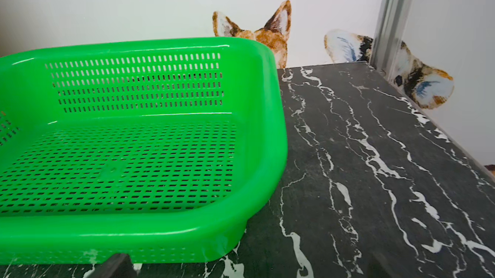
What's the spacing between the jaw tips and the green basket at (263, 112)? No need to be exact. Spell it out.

fifteen centimetres

